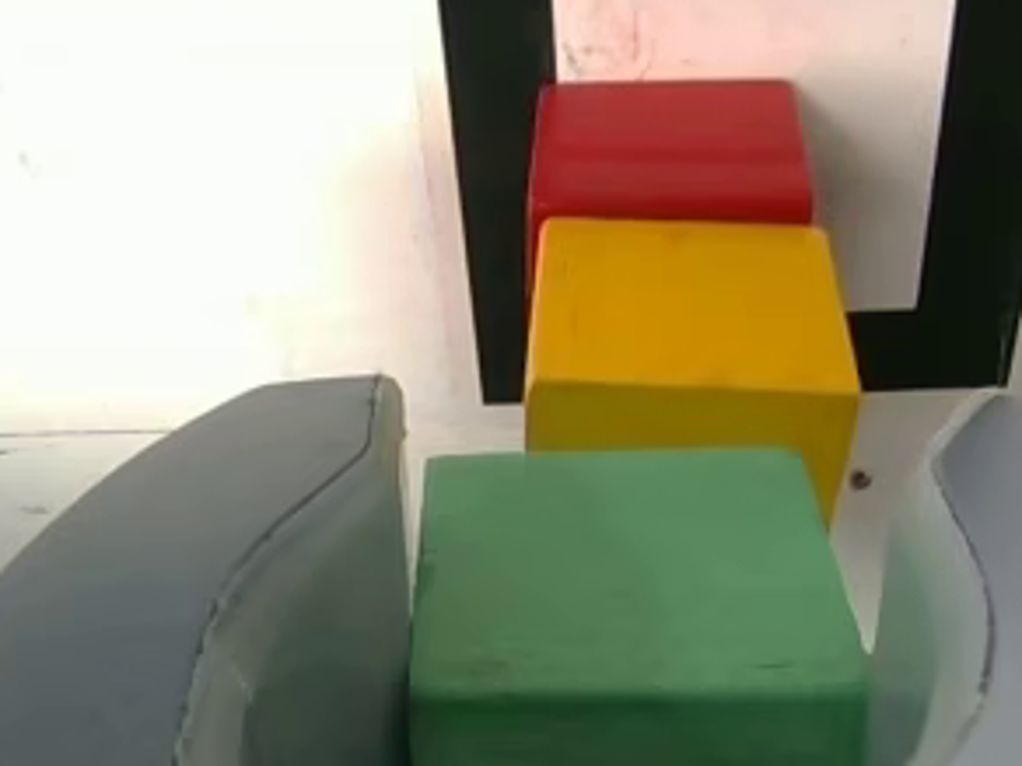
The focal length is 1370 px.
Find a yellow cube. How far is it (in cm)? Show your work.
Pixel: (684, 337)
Opposite edges: (529, 341), (856, 376)
Size in the image = sqrt((856 - 529)^2 + (376 - 341)^2) = 329 px
True size: about 4.0 cm
Depth = focal length * true size / size in the image = 1370 * 4.0 / 329 = 16.7 cm
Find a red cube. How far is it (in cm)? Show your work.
Pixel: (624, 148)
Opposite edges: (528, 187), (799, 133)
Size in the image = sqrt((799 - 528)^2 + (187 - 133)^2) = 276 px
True size: about 4.2 cm
Depth = focal length * true size / size in the image = 1370 * 4.2 / 276 = 20.8 cm
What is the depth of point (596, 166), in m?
0.200
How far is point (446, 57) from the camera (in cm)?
22.3
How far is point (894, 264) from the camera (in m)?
0.237
